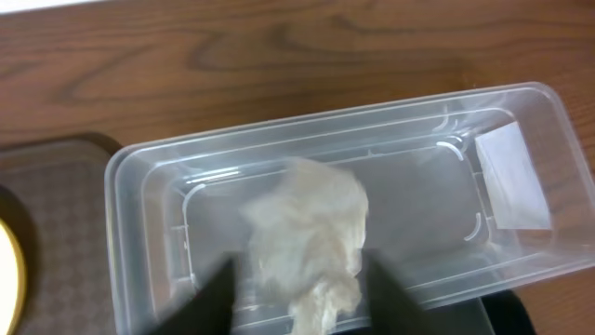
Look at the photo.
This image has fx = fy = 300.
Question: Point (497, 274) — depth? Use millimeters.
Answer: 255 millimeters

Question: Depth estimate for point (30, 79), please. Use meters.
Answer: 0.300 meters

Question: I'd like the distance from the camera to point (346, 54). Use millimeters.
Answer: 334 millimeters

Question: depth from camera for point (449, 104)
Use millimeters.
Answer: 228 millimeters

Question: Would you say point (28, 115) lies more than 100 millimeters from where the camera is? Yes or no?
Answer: Yes

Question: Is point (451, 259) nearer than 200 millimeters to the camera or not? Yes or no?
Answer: No

